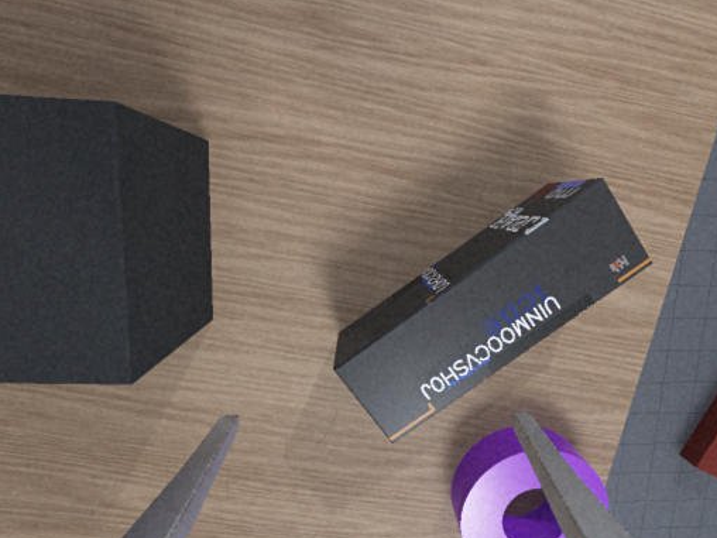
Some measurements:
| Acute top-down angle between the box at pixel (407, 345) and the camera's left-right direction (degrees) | 36 |
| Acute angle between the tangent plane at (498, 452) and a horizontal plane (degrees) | 89 |
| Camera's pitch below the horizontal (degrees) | 80 |
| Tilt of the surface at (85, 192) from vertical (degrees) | 90 |
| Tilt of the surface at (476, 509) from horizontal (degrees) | 0 |
